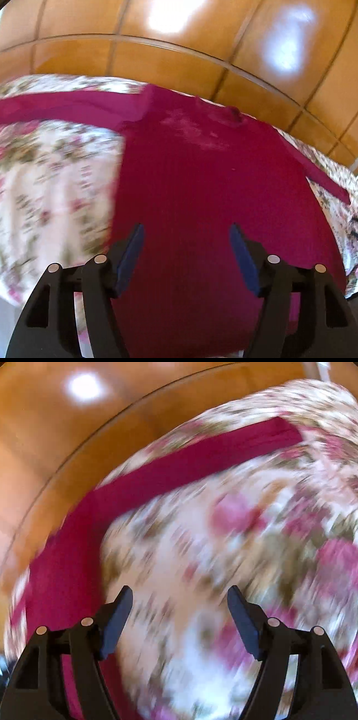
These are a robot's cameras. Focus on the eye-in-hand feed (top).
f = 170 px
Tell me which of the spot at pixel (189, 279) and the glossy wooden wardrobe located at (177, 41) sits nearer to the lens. The spot at pixel (189, 279).
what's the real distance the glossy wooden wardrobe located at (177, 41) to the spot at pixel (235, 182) 47.6 cm.
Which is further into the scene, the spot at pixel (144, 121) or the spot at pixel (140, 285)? The spot at pixel (144, 121).
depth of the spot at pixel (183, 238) 16.5 cm.
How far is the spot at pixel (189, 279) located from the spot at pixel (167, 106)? 31.2 cm.
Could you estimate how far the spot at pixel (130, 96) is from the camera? 32.2 cm.
